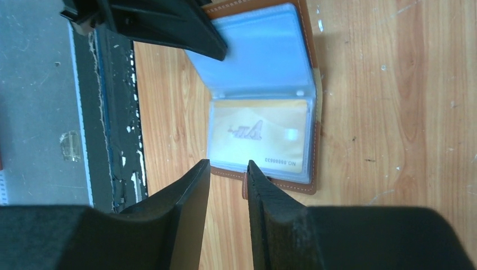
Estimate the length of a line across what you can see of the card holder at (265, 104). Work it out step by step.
True size ≈ 9.6 cm
Edges: (210, 108), (320, 88)
Size in the image = √((320 − 210)² + (108 − 88)²) = 112 px
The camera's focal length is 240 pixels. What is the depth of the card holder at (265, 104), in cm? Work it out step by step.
Depth = focal length × true size / size in the image = 240 × 9.6 / 112 = 20.6 cm
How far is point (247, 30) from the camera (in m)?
0.155
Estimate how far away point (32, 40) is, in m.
0.400
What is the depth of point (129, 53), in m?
0.289
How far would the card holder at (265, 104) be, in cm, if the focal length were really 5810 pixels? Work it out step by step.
Depth = focal length × true size / size in the image = 5810 × 9.6 / 112 = 498.0 cm
